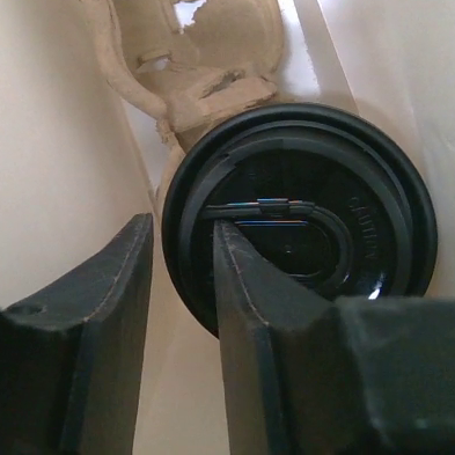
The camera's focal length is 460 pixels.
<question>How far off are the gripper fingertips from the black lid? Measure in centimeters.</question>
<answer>Around 4.9 centimetres to the black lid.</answer>
